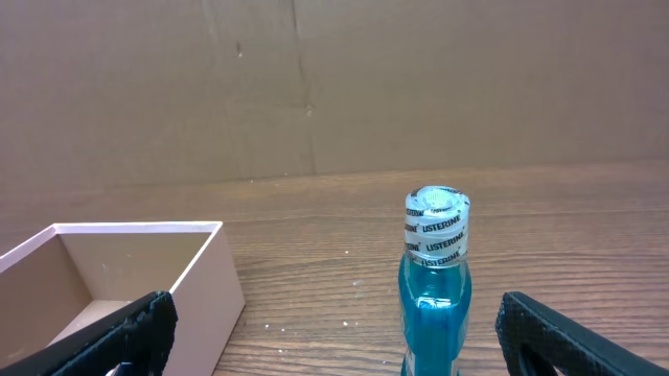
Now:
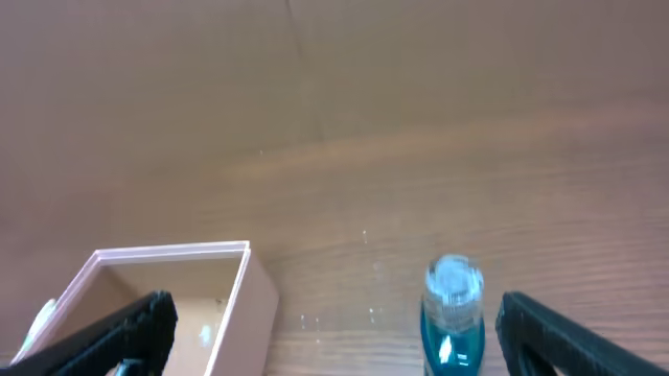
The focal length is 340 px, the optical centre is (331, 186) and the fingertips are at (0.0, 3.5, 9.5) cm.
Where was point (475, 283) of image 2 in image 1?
[460, 202]
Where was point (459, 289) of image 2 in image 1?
[443, 206]
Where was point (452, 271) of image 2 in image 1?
[435, 193]
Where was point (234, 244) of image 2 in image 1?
[205, 225]
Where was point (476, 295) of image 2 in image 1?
[461, 213]
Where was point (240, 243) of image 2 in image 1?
[212, 224]
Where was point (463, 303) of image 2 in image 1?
[447, 219]
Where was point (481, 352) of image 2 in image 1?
[467, 299]
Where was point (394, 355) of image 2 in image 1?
[367, 370]
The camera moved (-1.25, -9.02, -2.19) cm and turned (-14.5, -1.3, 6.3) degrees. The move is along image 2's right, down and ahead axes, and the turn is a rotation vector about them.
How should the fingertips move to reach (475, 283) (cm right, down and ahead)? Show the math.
In image 1: (460, 202)
Lens distortion: small
Corrected for the turn = (460, 202) rotated by (14.5, 1.3, -6.3) degrees = (469, 99)
Disparity in y = 99 - 283 = -184 px
Pixels from centre = 99 - 186 = -87 px
Depth = (focal length * move down - pixels from centre * move ahead) / disparity = (340 * (-9.02) - (-87) * (-2.19)) / (-184) = (-3066.8 - 190.53) / (-184) = -3257.33 / (-184) = 17.7 cm
Right of the camera = (x - centre x) * depth / focal length = (475 - 331) * 17.7 / 340 = 7.5 cm
Down from the camera = (y - centre y) * depth / focal length = (283 - 186) * 17.7 / 340 = 5.0 cm
From the fingertips = (right, down, depth) - fingertips = (7.5, 5.0, 17.7) - (0.0, 3.5, 9.5) = (7.5, 1.5, 8.2) cm
Between the fingers? no
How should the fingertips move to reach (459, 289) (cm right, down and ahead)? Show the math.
In image 1: (443, 206)
Lens distortion: small
Corrected for the turn = (443, 206) rotated by (14.5, 1.3, -6.3) degrees = (451, 106)
Disparity in y = 106 - 289 = -183 px
Pixels from centre = 106 - 186 = -80 px
Depth = (focal length * move down - pixels from centre * move ahead) / disparity = (340 * (-9.02) - (-80) * (-2.19)) / (-183) = (-3066.8 - 175.2) / (-183) = -3242 / (-183) = 17.7 cm
Right of the camera = (x - centre x) * depth / focal length = (459 - 331) * 17.7 / 340 = 6.7 cm
Down from the camera = (y - centre y) * depth / focal length = (289 - 186) * 17.7 / 340 = 5.4 cm
From the fingertips = (right, down, depth) - fingertips = (6.7, 5.4, 17.7) - (0.0, 3.5, 9.5) = (6.7, 1.9, 8.2) cm
Between the fingers? no
